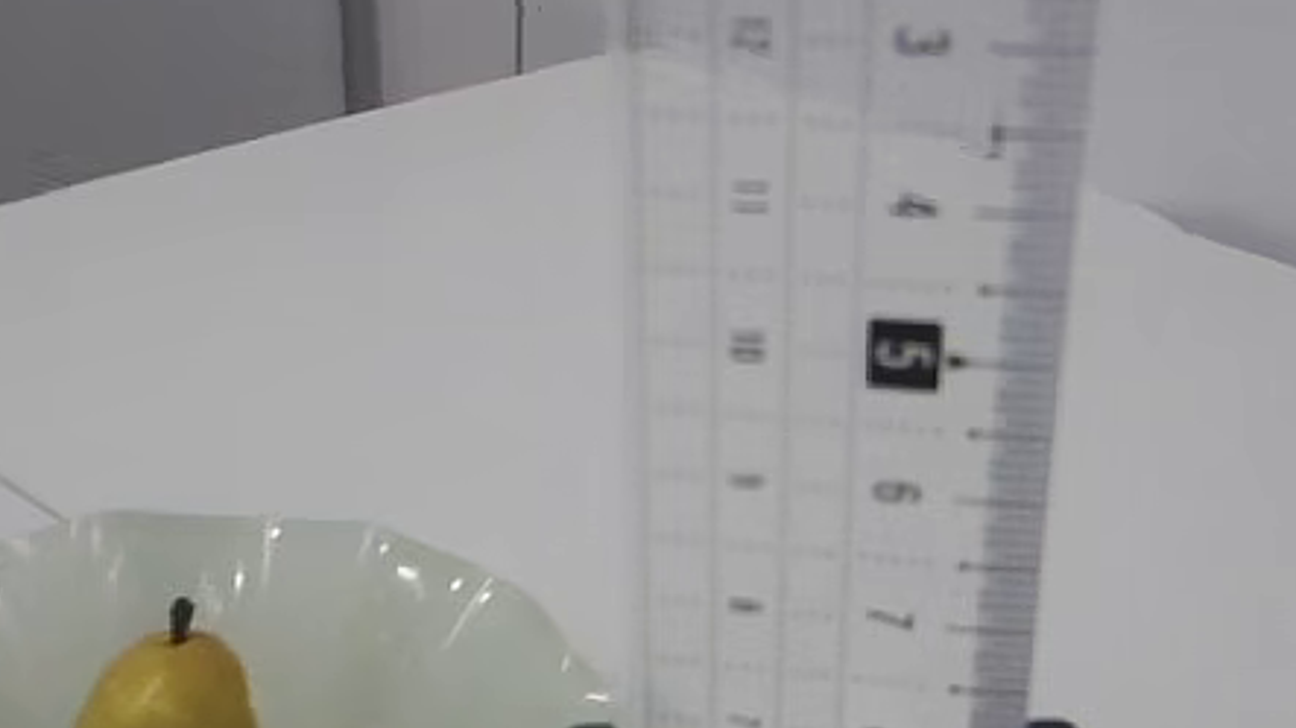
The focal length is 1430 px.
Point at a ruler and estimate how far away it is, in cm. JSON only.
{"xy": [864, 492], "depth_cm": 9.9}
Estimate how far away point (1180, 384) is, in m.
0.668
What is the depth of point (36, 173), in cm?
103.3
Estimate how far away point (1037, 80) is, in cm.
9.0
